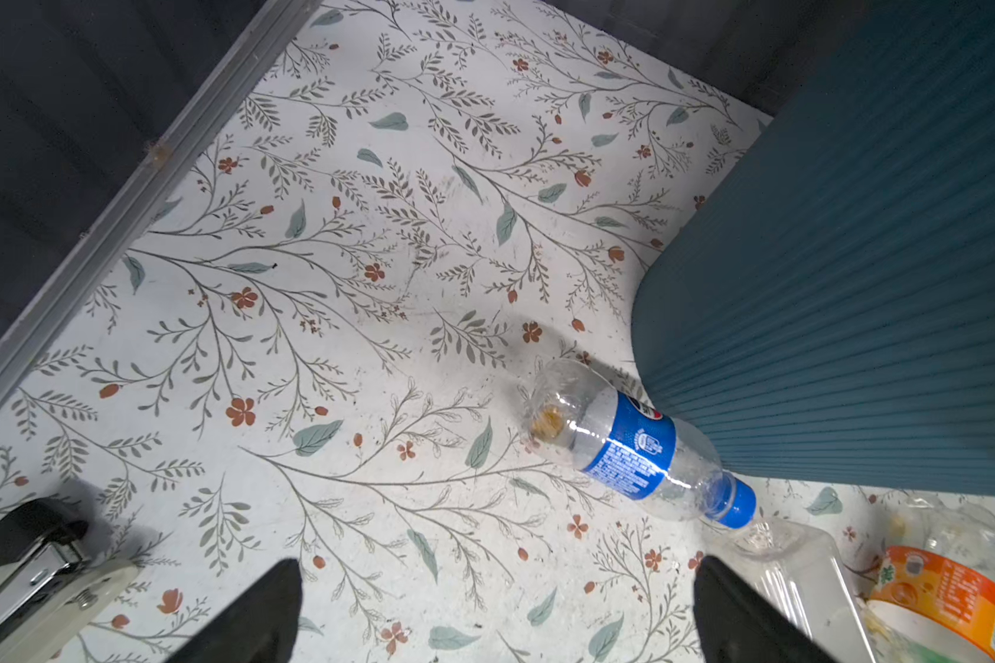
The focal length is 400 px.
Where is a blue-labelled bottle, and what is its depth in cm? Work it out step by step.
Location: (591, 429)
Edge pixels: (620, 493), (662, 416)
Size in the image = sqrt((662 - 620)^2 + (493 - 416)^2) = 88 px
Physical size ≈ 5.2 cm
Depth = focal length * physical size / size in the image = 400 * 5.2 / 88 = 23.6 cm
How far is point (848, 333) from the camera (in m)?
0.16
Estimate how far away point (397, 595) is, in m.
0.25
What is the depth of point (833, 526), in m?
0.31
